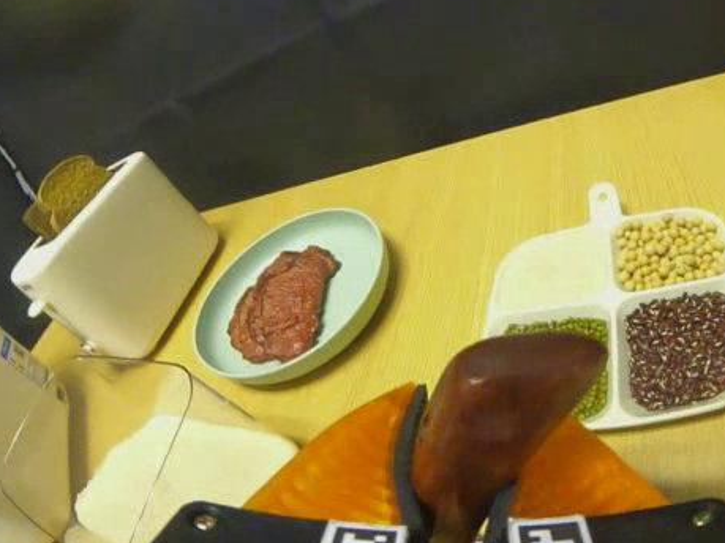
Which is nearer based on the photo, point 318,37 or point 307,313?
point 307,313

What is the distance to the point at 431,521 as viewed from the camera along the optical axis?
99 millimetres

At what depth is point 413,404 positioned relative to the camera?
0.421 ft

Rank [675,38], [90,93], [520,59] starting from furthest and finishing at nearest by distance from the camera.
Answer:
[90,93] > [520,59] > [675,38]

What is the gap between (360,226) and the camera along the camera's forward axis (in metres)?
0.449

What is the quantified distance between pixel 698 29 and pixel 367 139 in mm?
400

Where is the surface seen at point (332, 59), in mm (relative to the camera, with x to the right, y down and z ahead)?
(-40, -266, 521)

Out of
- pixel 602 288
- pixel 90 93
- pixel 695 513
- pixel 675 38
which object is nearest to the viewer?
pixel 695 513

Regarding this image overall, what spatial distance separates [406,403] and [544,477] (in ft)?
0.145

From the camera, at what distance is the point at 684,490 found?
0.180 metres

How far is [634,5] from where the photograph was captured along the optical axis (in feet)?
1.166

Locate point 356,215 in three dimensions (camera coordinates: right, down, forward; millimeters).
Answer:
(-6, -57, 455)

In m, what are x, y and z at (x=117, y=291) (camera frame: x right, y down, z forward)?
(-0.259, 0.035, 0.495)

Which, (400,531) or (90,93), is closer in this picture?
(400,531)

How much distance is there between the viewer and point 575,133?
16.39 inches

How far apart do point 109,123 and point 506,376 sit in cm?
82.4

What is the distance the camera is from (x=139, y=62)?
61.7 centimetres

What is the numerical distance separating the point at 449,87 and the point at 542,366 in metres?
0.487

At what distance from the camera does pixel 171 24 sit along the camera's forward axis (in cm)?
55.6

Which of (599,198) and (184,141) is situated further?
(184,141)

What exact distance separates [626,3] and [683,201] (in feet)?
0.780

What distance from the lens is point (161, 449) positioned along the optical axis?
0.403m

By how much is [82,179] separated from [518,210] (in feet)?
1.520
